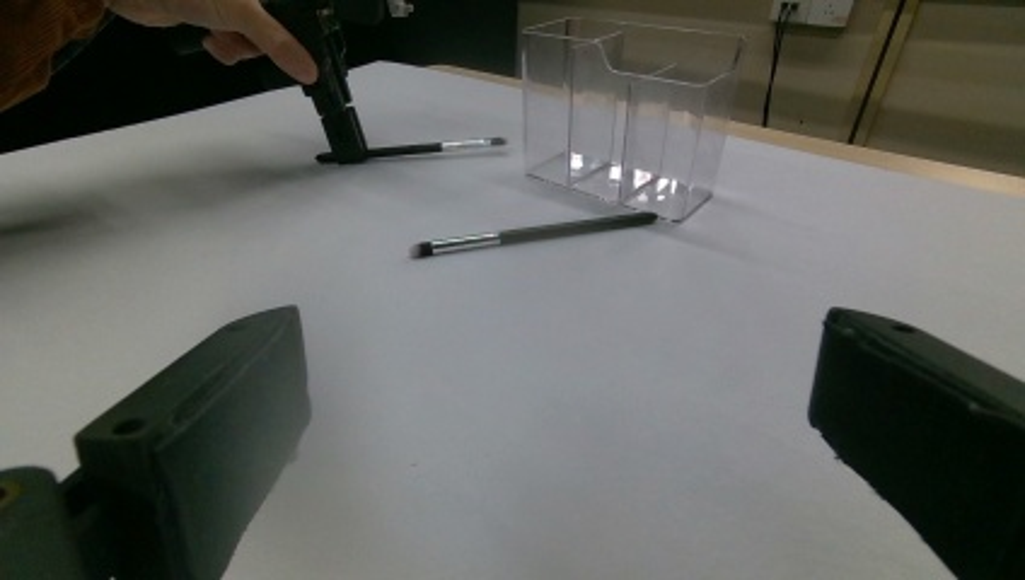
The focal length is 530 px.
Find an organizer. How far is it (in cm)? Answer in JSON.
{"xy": [627, 83], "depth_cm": 30.4}
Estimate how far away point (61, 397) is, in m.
0.227
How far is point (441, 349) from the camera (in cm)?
24.6
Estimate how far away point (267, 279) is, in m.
0.295
